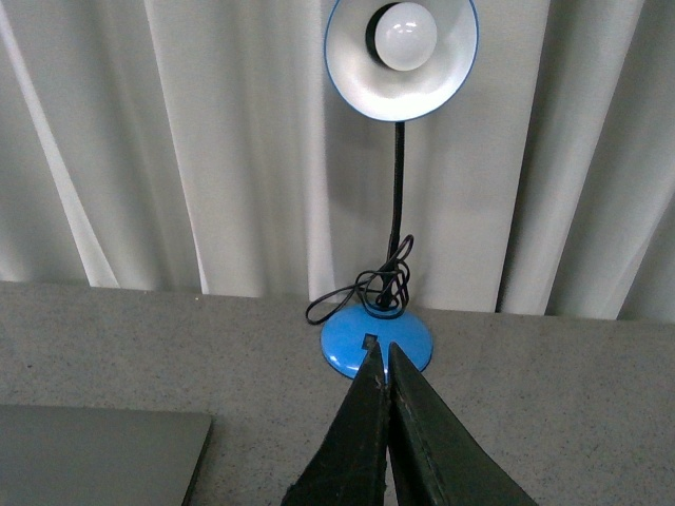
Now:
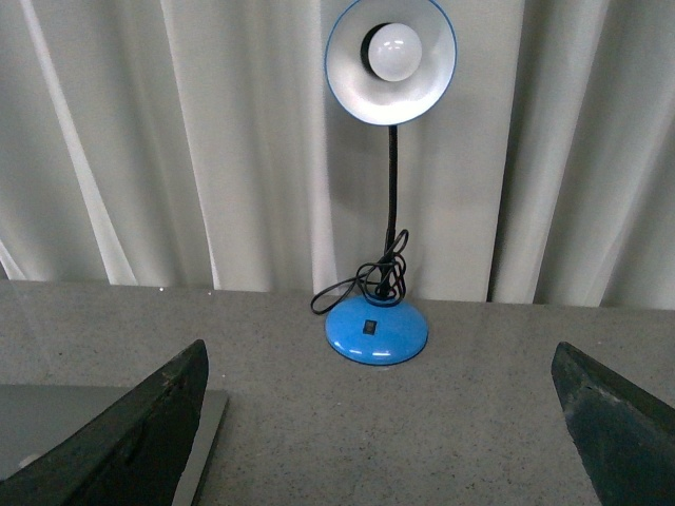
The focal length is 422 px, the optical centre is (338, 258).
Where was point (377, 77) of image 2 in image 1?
[384, 65]
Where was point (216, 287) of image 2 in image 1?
[204, 291]
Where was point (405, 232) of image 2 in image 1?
[410, 238]
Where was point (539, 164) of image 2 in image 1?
[560, 166]
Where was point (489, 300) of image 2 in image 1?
[498, 311]
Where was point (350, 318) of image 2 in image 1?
[348, 331]
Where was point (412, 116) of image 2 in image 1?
[424, 111]
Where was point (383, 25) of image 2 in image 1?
[393, 5]
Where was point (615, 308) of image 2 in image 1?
[634, 321]
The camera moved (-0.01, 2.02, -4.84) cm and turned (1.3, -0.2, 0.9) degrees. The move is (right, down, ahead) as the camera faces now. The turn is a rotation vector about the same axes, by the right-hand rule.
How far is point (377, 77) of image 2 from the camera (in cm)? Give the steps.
Match in image 1: (384, 65)
Lens distortion: small
Without the rotation = (384, 65) rotated by (-1.3, 0.2, -0.9) degrees = (382, 76)
Disparity in x = 382 − 377 = 5 px, too small to triangulate
Depth ≈ 40.0 cm
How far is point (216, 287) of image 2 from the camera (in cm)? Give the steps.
Match in image 1: (204, 291)
Lens distortion: small
Without the rotation = (204, 291) rotated by (-1.3, 0.2, -0.9) degrees = (206, 303)
Disparity in y = 303 − 287 = 16 px
Pixels from centre = 303 − 258 = 45 px
Depth = (focal length × move down − pixels from centre × move ahead) / disparity = (422 × 2.02 − 45 × (-4.84)) / 16 = (852.44 − (-217.8)) / 16 = 1070.24 / 16 = 66.9 cm
